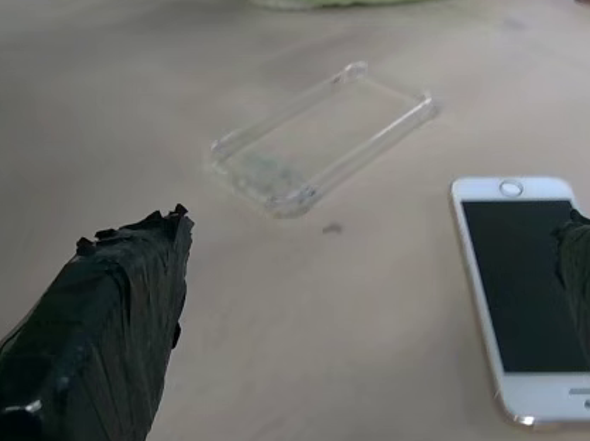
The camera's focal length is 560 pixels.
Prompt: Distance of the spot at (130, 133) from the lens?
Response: 29.5 centimeters

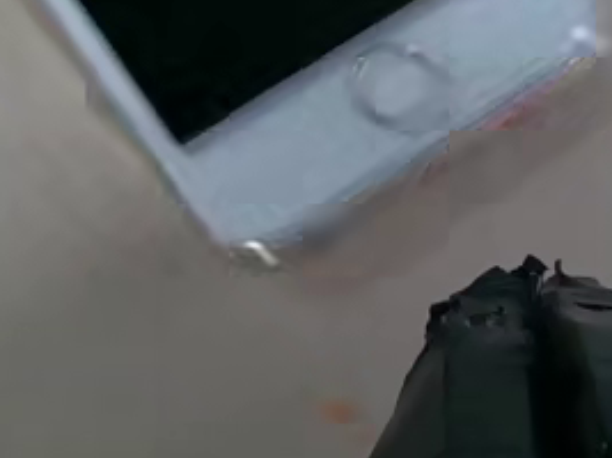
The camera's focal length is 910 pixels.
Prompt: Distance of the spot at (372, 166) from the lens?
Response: 11.2 centimeters

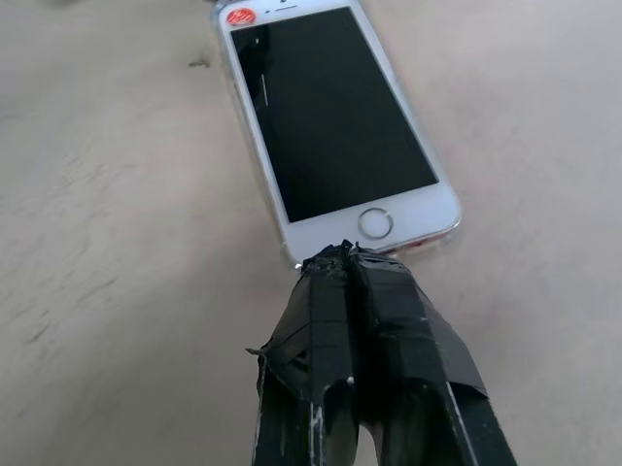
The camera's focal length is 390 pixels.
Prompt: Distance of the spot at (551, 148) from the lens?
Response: 13.4 centimeters

